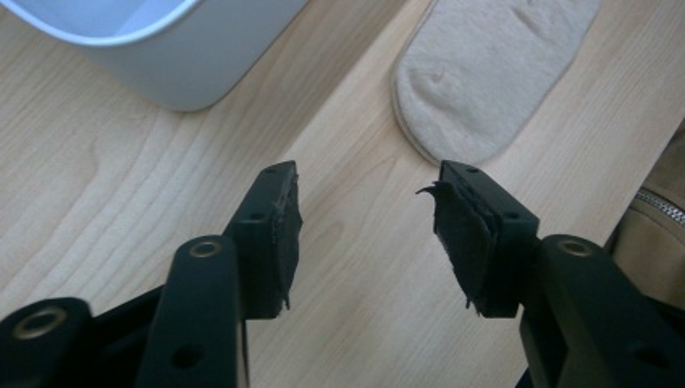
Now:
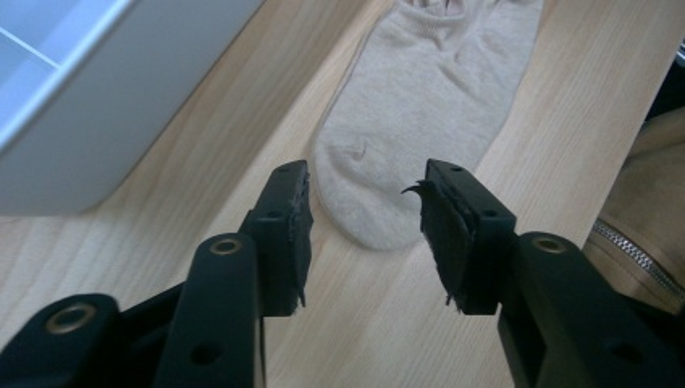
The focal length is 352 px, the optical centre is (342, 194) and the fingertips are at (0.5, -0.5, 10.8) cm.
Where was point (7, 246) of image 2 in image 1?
[134, 140]
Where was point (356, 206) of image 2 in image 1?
[431, 123]
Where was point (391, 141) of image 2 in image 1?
[466, 69]
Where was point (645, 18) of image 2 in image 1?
out of view
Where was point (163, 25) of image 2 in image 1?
out of view
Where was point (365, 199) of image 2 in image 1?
[438, 121]
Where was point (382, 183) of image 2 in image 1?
[456, 104]
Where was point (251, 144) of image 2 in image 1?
[339, 68]
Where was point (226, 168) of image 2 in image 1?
[317, 87]
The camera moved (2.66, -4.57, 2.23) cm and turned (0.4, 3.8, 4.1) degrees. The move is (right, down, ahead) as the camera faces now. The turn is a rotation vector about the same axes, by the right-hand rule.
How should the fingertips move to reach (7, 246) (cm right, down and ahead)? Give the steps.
In image 1: (134, 140)
Lens distortion: small
Corrected for the turn = (134, 140) rotated by (-0.4, -3.8, -4.1) degrees = (98, 157)
Parallax in x = 98 - 7 = 91 px
Pixels from centre = 98 - 342 = -244 px
Depth = (focal length * move right - pixels from centre * move ahead) / parallax = (352 * 2.66 - (-244) * 2.23) / 91 = (936.32 - (-544.12)) / 91 = 1480.44 / 91 = 16.3 cm
Right of the camera: about -15.7 cm
Down from the camera: about 2.4 cm
Offset = (right, down, depth) - fingertips = (-15.7, 2.4, 16.3) - (0.5, -0.5, 10.8) = (-16.2, 2.9, 5.5) cm
Between the fingers? no
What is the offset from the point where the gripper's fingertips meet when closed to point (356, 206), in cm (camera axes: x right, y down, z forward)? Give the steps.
In image 1: (431, 123)
Lens distortion: small
Corrected for the turn = (431, 123) rotated by (-0.4, -3.8, -4.1) degrees = (401, 121)
Parallax in y = 121 - 206 = -85 px
Pixels from centre = 121 - 194 = -73 px
Depth = (focal length * move down - pixels from centre * move ahead) / parallax = (352 * (-4.57) - (-73) * 2.23) / (-85) = (-1608.64 - (-162.79)) / (-85) = -1445.85 / (-85) = 17.0 cm
Right of the camera = (x - centre x) * depth / focal length = (356 - 342) * 17.0 / 352 = 0.7 cm
Down from the camera = (y - centre y) * depth / focal length = (206 - 194) * 17.0 / 352 = 0.6 cm
Offset = (right, down, depth) - fingertips = (0.7, 0.6, 17.0) - (0.5, -0.5, 10.8) = (0.2, 1.1, 6.2) cm
Between the fingers? no
